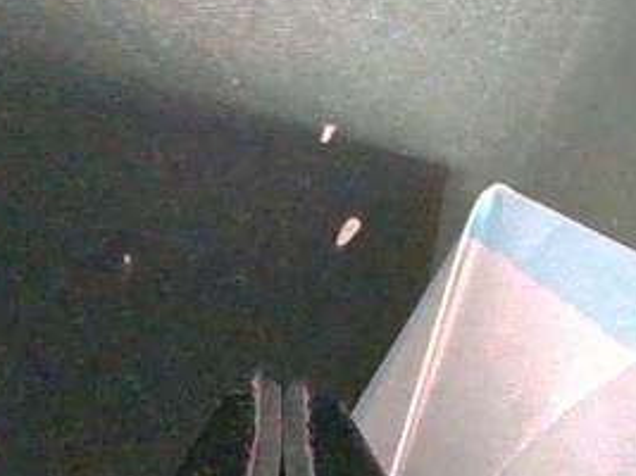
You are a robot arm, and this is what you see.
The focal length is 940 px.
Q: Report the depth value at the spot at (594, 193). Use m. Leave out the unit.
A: 0.174
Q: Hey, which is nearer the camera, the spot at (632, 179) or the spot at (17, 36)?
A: spot at (17, 36)
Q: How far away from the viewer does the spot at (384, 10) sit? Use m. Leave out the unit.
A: 0.117
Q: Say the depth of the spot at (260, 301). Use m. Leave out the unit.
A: 0.126
